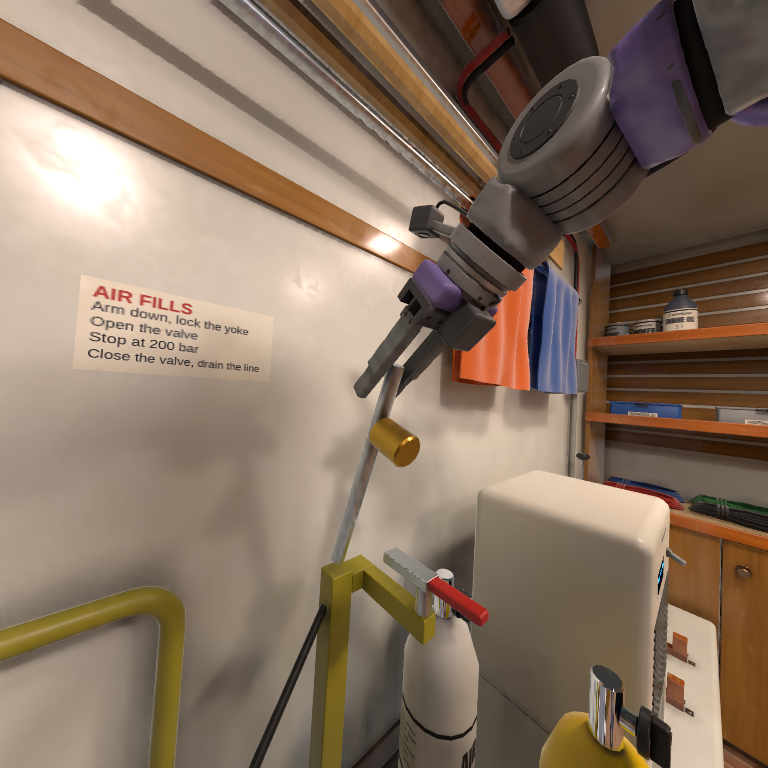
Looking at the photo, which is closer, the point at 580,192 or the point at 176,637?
the point at 580,192

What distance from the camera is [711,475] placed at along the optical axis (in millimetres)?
1318

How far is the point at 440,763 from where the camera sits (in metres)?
0.374

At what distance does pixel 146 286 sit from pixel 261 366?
149 mm

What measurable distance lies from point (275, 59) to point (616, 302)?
192.5 centimetres

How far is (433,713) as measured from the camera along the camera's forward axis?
0.379 m

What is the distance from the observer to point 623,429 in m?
1.565

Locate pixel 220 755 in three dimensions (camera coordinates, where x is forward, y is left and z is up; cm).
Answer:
(36.8, 21.4, -48.7)

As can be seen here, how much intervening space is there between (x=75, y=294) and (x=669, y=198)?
69.36 inches

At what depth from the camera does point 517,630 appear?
482 millimetres

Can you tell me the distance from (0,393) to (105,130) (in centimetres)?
27.7

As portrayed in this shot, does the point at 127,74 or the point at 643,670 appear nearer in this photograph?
the point at 127,74

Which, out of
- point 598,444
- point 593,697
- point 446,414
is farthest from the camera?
point 598,444

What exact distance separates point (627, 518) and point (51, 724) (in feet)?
2.423

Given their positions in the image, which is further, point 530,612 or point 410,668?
point 530,612

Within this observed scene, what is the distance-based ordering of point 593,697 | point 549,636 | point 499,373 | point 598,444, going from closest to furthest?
point 593,697 < point 549,636 < point 499,373 < point 598,444

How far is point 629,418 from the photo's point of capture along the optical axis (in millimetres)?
1275

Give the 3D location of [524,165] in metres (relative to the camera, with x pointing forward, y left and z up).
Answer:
(0.172, -0.086, 0.134)

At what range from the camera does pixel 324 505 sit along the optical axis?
46.4 cm

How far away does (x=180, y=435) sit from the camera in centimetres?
33.5

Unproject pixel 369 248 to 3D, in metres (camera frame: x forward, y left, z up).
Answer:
(0.508, 0.026, 0.245)

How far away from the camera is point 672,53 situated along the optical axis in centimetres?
12.4

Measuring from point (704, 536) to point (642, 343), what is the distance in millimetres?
779
